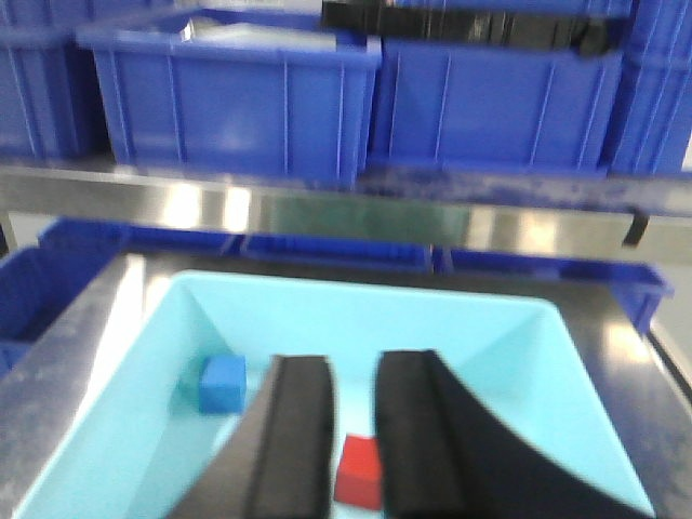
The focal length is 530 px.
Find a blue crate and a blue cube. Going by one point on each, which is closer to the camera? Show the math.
Blue crate: pixel (289, 110), depth ≈ 65.6 cm
Blue cube: pixel (222, 381), depth ≈ 43.0 cm
Depths: 43.0 < 65.6
Answer: blue cube
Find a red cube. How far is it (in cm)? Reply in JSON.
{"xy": [359, 475], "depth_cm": 36.5}
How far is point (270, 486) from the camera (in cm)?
7.2
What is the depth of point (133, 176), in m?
0.633
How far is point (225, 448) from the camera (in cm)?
8.1
